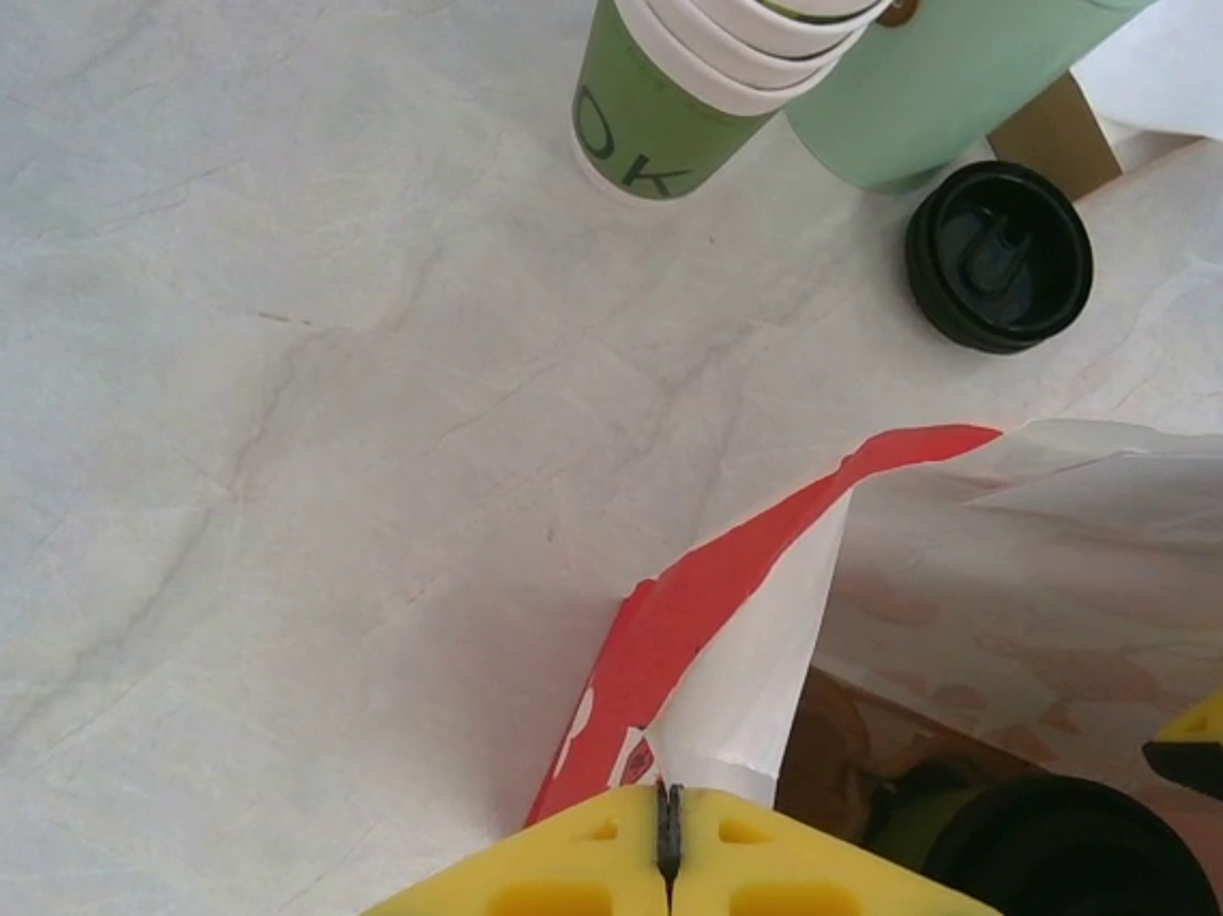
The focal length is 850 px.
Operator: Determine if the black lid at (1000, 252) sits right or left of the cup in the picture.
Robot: Right
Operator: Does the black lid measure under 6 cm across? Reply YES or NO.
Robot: NO
